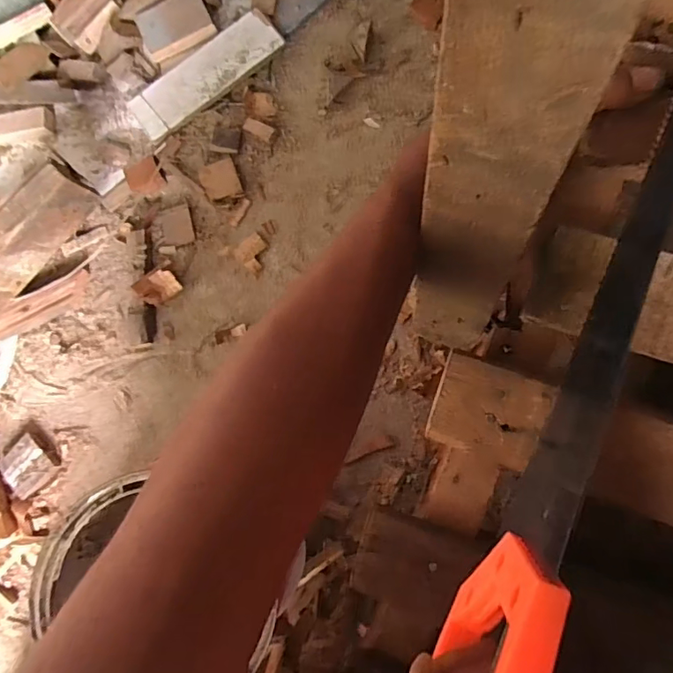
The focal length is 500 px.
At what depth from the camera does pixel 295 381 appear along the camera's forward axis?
20.2cm

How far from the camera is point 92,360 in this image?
0.539 m

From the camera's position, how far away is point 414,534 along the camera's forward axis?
32.5 cm

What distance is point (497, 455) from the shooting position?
304 millimetres

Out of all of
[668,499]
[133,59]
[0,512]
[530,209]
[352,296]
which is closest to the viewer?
[530,209]

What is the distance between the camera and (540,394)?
0.966 feet

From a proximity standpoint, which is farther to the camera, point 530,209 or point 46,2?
point 46,2

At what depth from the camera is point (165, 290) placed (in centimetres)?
52.9

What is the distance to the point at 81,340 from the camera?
54.5 centimetres

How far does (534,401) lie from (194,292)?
1.222 feet

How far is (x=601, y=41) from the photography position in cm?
12.0

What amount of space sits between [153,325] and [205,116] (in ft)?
0.769

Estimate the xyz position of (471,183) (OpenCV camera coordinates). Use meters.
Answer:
(0.054, -0.062, 0.194)

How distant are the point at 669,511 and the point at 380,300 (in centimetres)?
20.7

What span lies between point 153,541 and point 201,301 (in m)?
0.398

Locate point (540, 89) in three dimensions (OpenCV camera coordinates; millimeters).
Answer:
(61, -74, 141)

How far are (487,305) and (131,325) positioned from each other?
1.259 ft

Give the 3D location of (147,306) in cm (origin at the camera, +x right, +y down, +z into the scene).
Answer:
(-19.3, -3.2, 52.3)

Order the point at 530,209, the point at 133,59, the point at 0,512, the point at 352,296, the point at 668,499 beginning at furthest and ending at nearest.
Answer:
1. the point at 133,59
2. the point at 0,512
3. the point at 668,499
4. the point at 352,296
5. the point at 530,209

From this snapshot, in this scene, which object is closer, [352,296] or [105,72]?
[352,296]

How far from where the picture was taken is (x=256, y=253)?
52.2 centimetres

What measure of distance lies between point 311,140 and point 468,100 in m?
0.410

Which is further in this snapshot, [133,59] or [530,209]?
[133,59]
